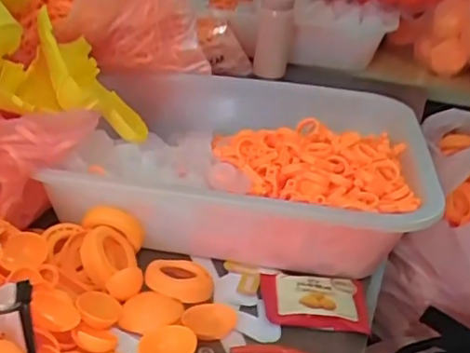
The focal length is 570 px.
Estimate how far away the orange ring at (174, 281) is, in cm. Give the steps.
Edge pixels: (147, 266), (213, 293)
Actual size ≈ 6.1 cm
Apparent size = √((213 - 147)² + (293 - 266)²) = 71 px
Distance = focal length · actual size / apparent size = 570 · 6.1 / 71 = 49.0 cm
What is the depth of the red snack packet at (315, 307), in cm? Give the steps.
Edge pixels: (261, 296), (368, 308)
Actual size ≈ 9.2 cm
Apparent size = √((368 - 261)² + (308 - 296)²) = 108 px
Distance = focal length · actual size / apparent size = 570 · 9.2 / 108 = 48.6 cm
